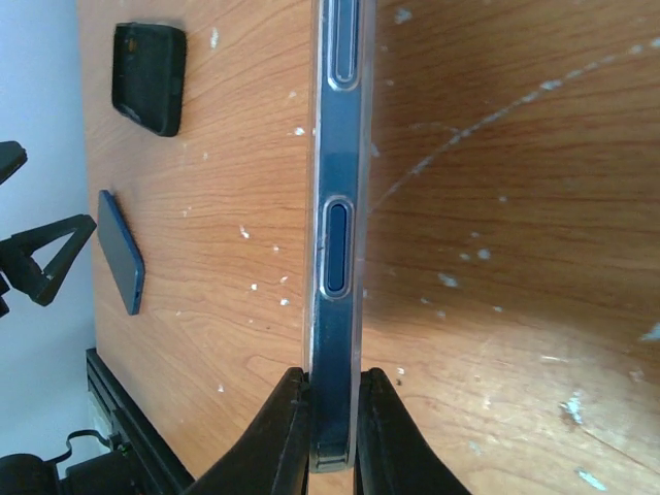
1. Which has the larger distance to the camera, the surface at (x=40, y=476) or the surface at (x=542, y=118)? Reply in plain English.
The surface at (x=40, y=476), by depth.
2. Can you tell how far the surface at (x=56, y=185) is from the camera? Reply in plain English.
Estimated at 0.609 m.
3. Okay, the surface at (x=164, y=221) versus the surface at (x=51, y=131): which one's closer to the camera? Reply in plain English.
The surface at (x=164, y=221) is nearer the lens.
4. Which object lies further away from the lens, the surface at (x=257, y=178) or the surface at (x=142, y=416)? Reply in plain English.
The surface at (x=142, y=416) lies farther out.
5. Determine the distance from the surface at (x=142, y=416) to the surface at (x=40, y=476). Reply in plain English.
It comes to 0.095 m.
